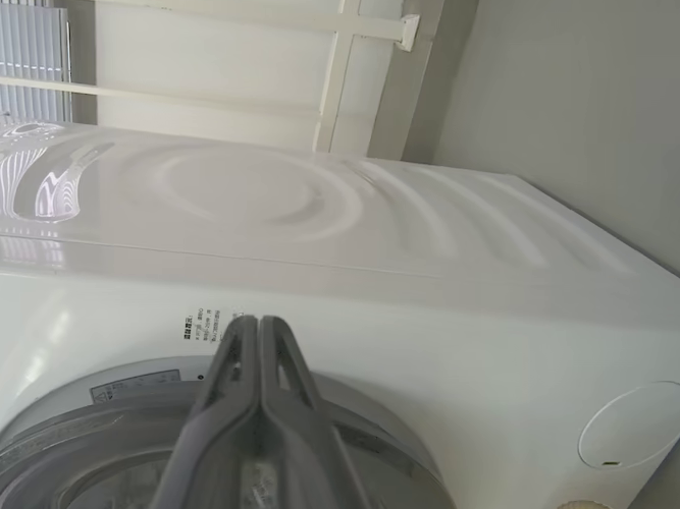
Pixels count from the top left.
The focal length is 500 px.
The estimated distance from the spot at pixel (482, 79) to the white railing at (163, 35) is 70.0 centimeters.
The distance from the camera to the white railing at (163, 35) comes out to 112.8 centimeters.
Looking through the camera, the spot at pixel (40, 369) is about 35.2 centimeters away.
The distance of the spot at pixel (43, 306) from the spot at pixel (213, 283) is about 12.7 centimeters.
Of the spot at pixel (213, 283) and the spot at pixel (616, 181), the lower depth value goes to the spot at pixel (213, 283).
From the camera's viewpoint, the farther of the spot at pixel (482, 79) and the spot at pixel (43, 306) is the spot at pixel (482, 79).
